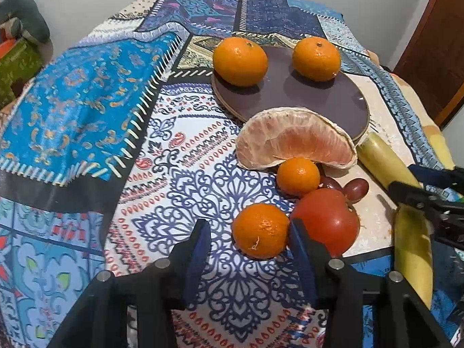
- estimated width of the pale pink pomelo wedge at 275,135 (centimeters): 3.9
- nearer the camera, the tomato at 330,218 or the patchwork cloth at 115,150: tomato
